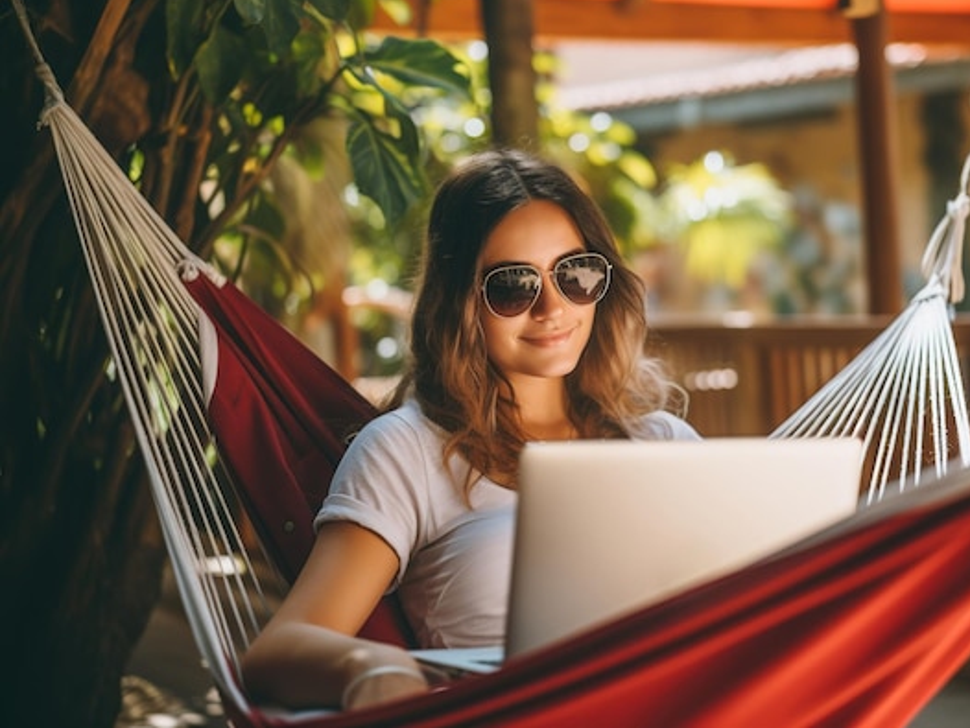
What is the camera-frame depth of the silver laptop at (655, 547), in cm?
201.9
